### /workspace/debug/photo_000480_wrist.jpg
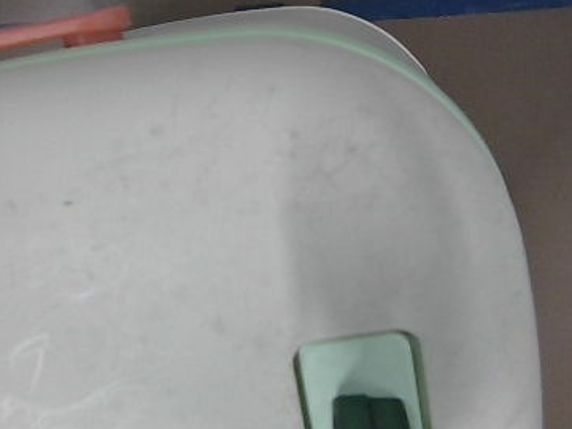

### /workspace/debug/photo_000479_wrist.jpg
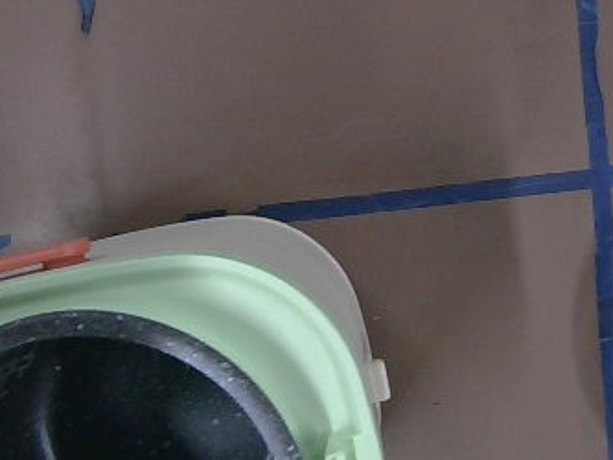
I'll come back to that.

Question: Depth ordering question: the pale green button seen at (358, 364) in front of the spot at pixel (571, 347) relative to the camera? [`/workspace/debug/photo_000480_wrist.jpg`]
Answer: Yes

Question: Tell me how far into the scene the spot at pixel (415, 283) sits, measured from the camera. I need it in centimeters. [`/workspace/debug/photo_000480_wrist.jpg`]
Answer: The z-distance from the camera to the spot at pixel (415, 283) is 14.5 cm.

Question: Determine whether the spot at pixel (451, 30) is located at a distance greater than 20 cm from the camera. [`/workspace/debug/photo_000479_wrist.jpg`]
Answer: Yes

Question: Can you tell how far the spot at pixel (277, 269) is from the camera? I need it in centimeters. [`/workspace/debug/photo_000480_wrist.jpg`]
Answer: The spot at pixel (277, 269) has a depth from the camera of 14.4 cm.

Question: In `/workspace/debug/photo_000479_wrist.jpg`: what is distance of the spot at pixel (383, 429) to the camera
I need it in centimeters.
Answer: From where the picture was taken, the spot at pixel (383, 429) is about 45.0 cm away.

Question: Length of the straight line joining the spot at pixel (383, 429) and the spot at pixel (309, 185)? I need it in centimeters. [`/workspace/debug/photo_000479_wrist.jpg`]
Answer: Between the spot at pixel (383, 429) and the spot at pixel (309, 185), the distance is 13.5 cm.

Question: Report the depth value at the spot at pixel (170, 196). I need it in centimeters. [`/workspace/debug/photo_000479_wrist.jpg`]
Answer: Relative to the camera, the spot at pixel (170, 196) sits at a depth of 44.1 cm.

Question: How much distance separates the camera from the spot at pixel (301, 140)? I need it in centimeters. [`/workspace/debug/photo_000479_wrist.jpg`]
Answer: Looking through the camera, the spot at pixel (301, 140) is about 43.2 cm away.

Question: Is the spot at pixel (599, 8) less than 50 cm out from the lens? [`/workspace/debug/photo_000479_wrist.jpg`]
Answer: Yes

